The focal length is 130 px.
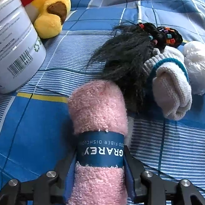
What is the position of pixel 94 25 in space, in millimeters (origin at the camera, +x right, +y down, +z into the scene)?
(-14, -154, 227)

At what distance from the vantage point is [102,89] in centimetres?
10.6

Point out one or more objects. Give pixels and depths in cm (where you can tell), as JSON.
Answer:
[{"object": "white puff", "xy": [202, 66], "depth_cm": 11.4}, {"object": "yellow bear plush", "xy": [47, 7]}, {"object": "black wig", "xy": [127, 62], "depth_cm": 11.7}, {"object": "rolled pink dishcloth", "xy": [98, 111], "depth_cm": 9.9}, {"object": "bedcover", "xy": [28, 125], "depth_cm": 14.0}]

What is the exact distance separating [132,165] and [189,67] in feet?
0.401

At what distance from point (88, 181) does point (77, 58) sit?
16.3 centimetres

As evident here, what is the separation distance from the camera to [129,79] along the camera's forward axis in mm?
120

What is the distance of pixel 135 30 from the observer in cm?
14.0

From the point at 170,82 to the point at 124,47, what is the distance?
59 mm

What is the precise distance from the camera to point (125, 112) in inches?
4.35

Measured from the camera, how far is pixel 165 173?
0.324 feet

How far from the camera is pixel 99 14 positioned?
9.98 inches

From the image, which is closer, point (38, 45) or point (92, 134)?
point (92, 134)

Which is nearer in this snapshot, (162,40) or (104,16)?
(162,40)

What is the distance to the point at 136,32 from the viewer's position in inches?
5.46

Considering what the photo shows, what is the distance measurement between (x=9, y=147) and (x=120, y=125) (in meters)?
0.142

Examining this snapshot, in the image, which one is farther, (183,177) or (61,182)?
(183,177)

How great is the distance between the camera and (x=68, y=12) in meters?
0.236

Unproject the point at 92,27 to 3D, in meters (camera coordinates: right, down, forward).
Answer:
(-0.019, -0.149, 0.226)
